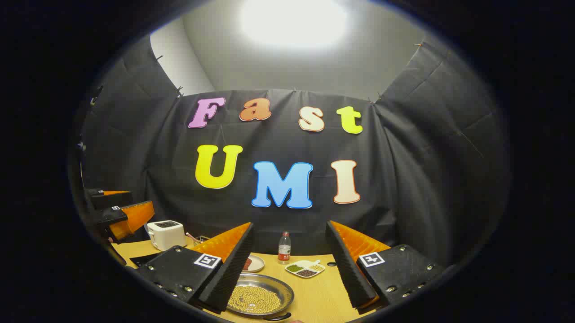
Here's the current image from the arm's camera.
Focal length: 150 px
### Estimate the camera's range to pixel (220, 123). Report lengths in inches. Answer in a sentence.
Pixel (220, 123) has a depth from the camera of 37.8 inches.

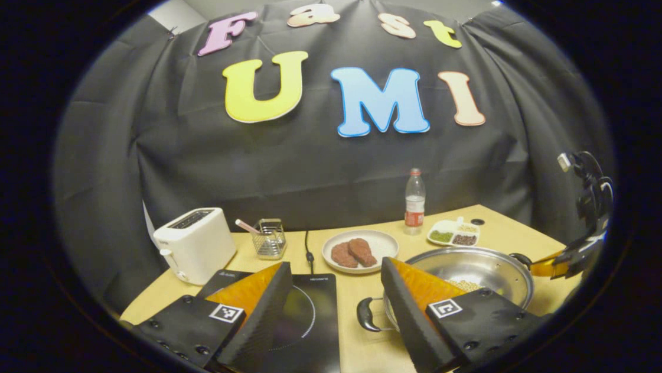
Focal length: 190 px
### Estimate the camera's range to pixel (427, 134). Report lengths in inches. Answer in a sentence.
Pixel (427, 134) has a depth from the camera of 25.8 inches.

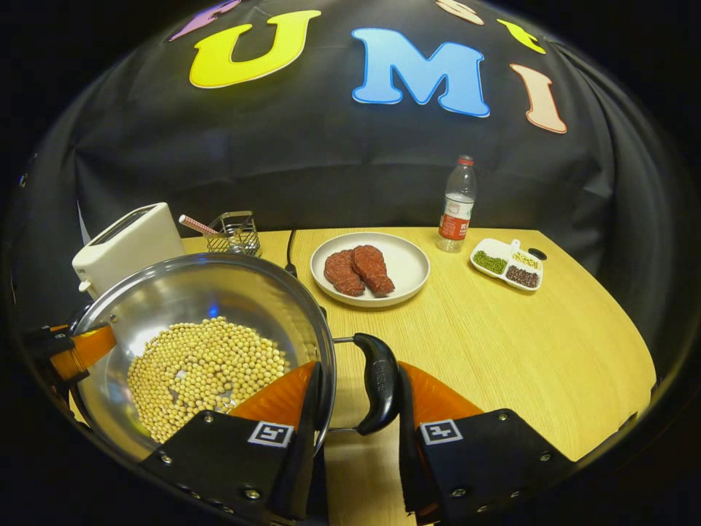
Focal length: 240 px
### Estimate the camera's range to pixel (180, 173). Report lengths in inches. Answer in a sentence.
Pixel (180, 173) has a depth from the camera of 17.4 inches.

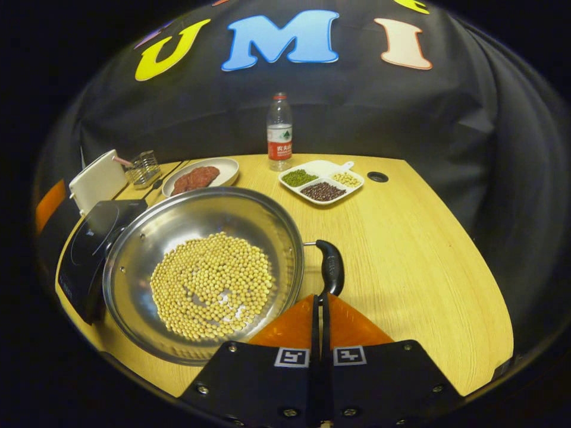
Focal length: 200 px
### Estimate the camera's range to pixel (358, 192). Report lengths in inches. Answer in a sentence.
Pixel (358, 192) has a depth from the camera of 15.2 inches.

